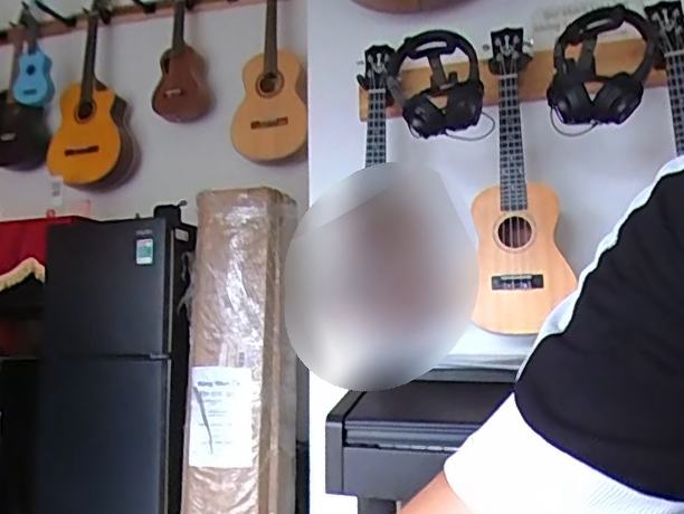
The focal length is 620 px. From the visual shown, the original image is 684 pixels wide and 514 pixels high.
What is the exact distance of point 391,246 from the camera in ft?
4.42

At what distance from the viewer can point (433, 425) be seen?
862mm

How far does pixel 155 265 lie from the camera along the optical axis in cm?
192.3

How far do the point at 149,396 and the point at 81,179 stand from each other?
3.237 ft

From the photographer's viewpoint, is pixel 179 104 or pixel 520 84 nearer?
pixel 520 84

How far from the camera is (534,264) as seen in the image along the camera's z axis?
108.8 centimetres

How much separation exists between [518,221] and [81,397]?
5.005 feet

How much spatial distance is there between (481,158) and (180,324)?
1065 millimetres

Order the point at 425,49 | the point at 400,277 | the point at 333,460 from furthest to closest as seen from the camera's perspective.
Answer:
the point at 400,277
the point at 425,49
the point at 333,460

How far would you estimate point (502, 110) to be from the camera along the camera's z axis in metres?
1.12

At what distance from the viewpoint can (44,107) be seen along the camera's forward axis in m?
2.30

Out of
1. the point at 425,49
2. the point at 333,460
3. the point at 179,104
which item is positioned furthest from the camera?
the point at 179,104

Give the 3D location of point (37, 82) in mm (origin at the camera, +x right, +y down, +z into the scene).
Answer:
(-1136, -653, 2321)

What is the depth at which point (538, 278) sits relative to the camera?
42.72 inches

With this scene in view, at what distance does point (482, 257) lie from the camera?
1.11 meters

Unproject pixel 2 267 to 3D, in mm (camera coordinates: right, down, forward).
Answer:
(-1194, 37, 2190)

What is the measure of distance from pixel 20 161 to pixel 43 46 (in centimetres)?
47.2

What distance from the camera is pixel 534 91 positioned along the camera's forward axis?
117.1cm

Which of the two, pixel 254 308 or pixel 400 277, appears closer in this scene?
pixel 400 277

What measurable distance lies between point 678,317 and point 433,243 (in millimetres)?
1162

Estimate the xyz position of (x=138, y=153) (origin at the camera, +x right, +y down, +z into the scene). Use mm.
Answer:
(-826, -419, 2520)

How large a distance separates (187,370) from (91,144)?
104.3 cm
